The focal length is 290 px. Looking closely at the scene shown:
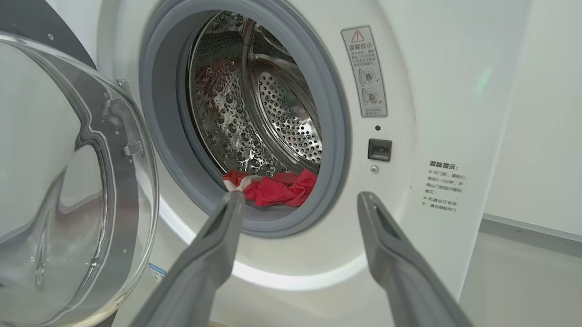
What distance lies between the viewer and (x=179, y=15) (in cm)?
32.6

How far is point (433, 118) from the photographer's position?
0.733 ft

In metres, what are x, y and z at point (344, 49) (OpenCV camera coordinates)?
(0.046, -0.098, 0.252)

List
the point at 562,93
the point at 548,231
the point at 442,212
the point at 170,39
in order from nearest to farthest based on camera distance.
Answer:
the point at 442,212, the point at 170,39, the point at 562,93, the point at 548,231

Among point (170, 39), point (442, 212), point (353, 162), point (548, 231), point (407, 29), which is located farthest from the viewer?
point (548, 231)

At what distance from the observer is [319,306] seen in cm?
38.0

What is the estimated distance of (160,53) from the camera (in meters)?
0.376

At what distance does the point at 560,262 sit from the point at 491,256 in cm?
16.6

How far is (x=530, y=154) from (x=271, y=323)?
2.274 feet

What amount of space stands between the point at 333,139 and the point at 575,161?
68.9 cm

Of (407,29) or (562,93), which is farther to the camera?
(562,93)

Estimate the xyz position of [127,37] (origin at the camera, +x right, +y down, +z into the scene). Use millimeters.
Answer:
(-218, -169, 385)

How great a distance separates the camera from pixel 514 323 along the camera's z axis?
0.573m

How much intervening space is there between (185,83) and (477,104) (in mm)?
406

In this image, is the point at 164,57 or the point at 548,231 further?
the point at 548,231

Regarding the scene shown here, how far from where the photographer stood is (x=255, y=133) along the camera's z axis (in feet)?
2.380

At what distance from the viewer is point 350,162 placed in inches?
11.56

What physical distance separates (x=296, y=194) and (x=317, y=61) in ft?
0.704

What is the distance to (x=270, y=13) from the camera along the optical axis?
10.53 inches

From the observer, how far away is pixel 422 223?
26.1 centimetres

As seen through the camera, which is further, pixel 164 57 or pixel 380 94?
pixel 164 57

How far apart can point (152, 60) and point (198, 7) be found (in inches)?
4.57

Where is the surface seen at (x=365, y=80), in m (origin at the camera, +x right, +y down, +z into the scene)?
(0.064, -0.072, 0.253)
